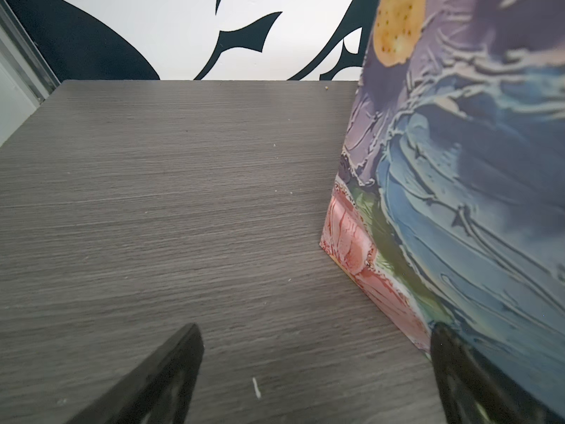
Find the distance between the point at (431,186) and the camera. In meters, please.
Answer: The point at (431,186) sits about 0.092 m away.
Along the viewing direction, how far away is the point at (227,139) in meters?
Answer: Approximately 0.277 m.
Give me the range from the camera to the point at (213,328). In meters, please.
Answer: About 0.158 m.
Is the point at (63,44) less than 0.1 m from the camera? Return a boolean.
Answer: False
If I'm looking through this camera, how far away is the point at (469,21) in meters?
Answer: Its depth is about 0.063 m.
Which of the point at (90,234) and the point at (223,344) is at the greater distance from the camera?
Answer: Looks like the point at (90,234).
